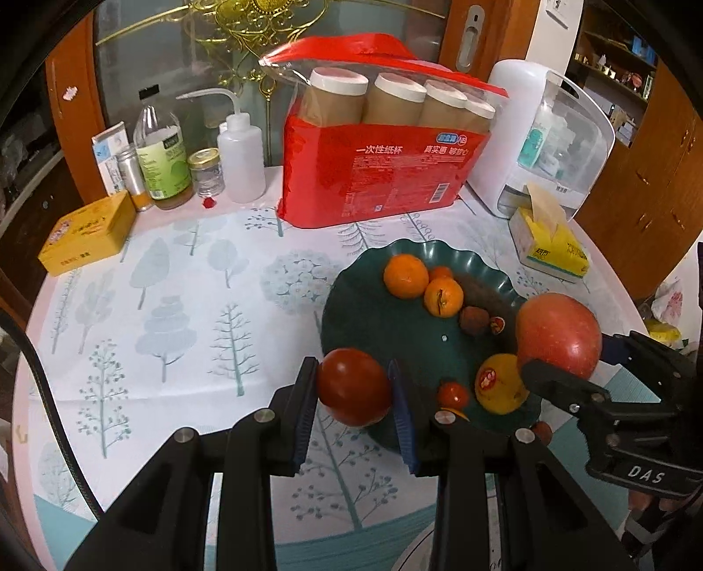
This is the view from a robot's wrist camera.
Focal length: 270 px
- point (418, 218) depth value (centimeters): 37.4
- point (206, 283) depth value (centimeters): 26.5
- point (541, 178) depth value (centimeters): 31.4
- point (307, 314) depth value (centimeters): 25.9
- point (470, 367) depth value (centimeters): 23.7
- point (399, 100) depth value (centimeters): 21.0
